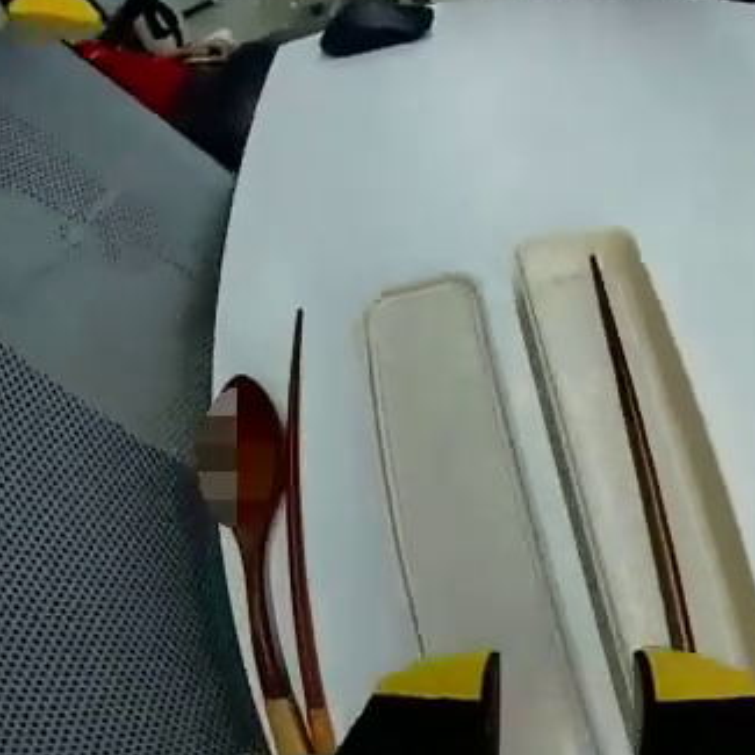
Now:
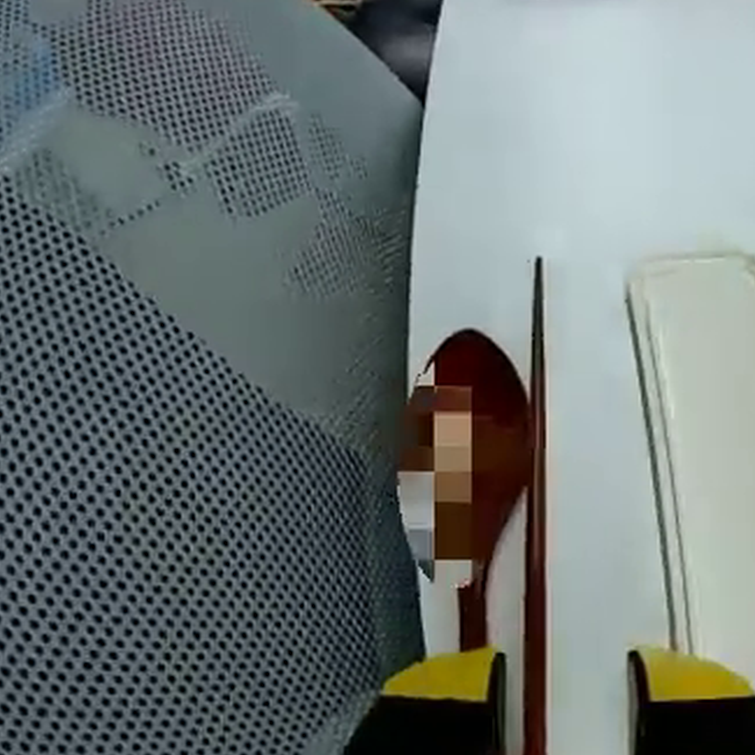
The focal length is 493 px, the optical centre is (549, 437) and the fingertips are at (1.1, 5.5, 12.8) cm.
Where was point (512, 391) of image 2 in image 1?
[271, 426]
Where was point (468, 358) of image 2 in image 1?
[240, 398]
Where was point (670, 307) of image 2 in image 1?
[394, 334]
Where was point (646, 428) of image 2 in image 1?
[372, 442]
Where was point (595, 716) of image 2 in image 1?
[348, 680]
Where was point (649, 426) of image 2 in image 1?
[374, 439]
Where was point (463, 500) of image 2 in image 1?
[239, 515]
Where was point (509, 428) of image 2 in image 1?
[269, 458]
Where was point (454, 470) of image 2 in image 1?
[230, 491]
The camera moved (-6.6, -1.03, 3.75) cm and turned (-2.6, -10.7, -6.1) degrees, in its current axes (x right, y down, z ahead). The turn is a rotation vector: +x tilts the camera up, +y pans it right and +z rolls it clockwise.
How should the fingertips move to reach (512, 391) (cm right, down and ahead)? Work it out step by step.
In image 1: (271, 426)
Lens distortion: too large to triangulate
Depth by eye ≈ 15.6 cm
Right of the camera = (x - centre x) · depth / focal length = (512 - 549) · 15.6 / 493 = -1.2 cm
Down from the camera = (y - centre y) · depth / focal length = (391 - 437) · 15.6 / 493 = -1.5 cm
From the fingertips = (right, down, depth) - fingertips = (-1.2, -1.5, 15.6) - (1.1, 5.5, 12.8) = (-2.3, -7.0, 2.8) cm
Is that point where the fingertips would close? no
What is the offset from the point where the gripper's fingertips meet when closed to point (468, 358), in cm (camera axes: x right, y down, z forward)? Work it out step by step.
In image 1: (240, 398)
Lens distortion: too large to triangulate
Depth by eye ≈ 15.4 cm
Right of the camera = (x - centre x) · depth / focal length = (468 - 549) · 15.4 / 493 = -2.5 cm
Down from the camera = (y - centre y) · depth / focal length = (358 - 437) · 15.4 / 493 = -2.5 cm
From the fingertips = (right, down, depth) - fingertips = (-2.5, -2.5, 15.4) - (1.1, 5.5, 12.8) = (-3.6, -8.0, 2.6) cm
Is that point where the fingertips would close? no
